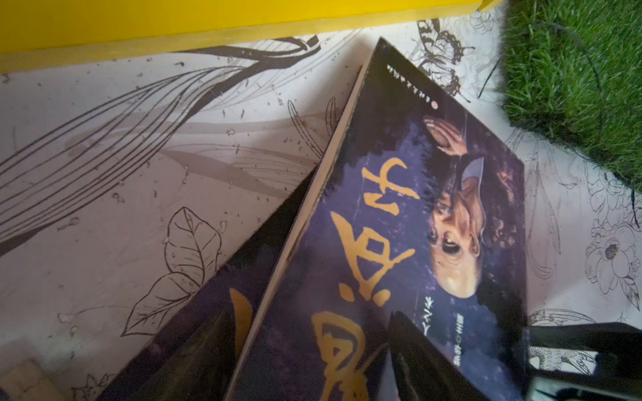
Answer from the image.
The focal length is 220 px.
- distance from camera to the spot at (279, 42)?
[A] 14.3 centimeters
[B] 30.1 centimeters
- A
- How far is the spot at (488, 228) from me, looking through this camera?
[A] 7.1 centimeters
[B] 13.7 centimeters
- B
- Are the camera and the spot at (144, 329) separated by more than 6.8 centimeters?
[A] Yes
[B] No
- A
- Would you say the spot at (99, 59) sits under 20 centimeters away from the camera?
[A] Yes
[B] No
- A
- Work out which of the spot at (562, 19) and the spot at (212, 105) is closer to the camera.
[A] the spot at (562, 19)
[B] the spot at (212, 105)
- B
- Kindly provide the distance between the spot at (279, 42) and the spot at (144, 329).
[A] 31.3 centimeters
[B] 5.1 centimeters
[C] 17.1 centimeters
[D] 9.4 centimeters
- C
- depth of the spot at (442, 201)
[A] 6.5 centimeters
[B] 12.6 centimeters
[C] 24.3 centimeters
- B
